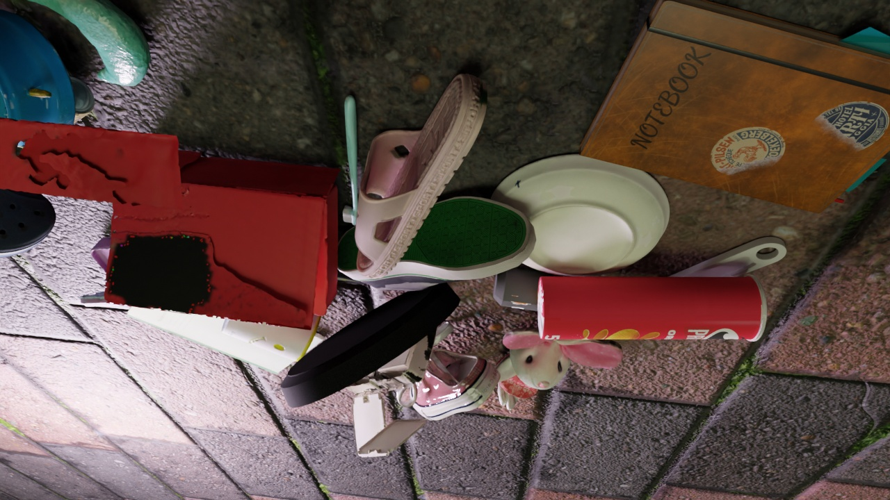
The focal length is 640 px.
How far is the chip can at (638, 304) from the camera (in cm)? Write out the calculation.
Opposite edges: (537, 307), (766, 307)
Physical span across the view ≈ 24.2 cm
Apparent span = 766 - 537 = 229 px
Depth = focal length * physical span / apparent span = 640 * 24.2 / 229 = 67.6 cm
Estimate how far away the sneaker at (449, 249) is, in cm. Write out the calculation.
Opposite edges: (338, 259), (533, 227)
Physical span across the view ≈ 20.9 cm
Apparent span = sqrt((533 - 338)^2 + (259 - 227)^2) = 198 px
Depth = focal length * physical span / apparent span = 640 * 20.9 / 198 = 67.6 cm
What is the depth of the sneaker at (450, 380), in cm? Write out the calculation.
Opposite edges: (415, 383), (497, 383)
Physical span across the view ≈ 11.2 cm
Apparent span = 497 - 415 = 82 px
Depth = focal length * physical span / apparent span = 640 * 11.2 / 82 = 87.4 cm
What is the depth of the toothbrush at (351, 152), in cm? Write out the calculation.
Opposite edges: (352, 95), (350, 224)
Physical span across the view ≈ 12.7 cm
Apparent span = sqrt((352 - 350)^2 + (224 - 95)^2) = 129 px
Depth = focal length * physical span / apparent span = 640 * 12.7 / 129 = 63.0 cm
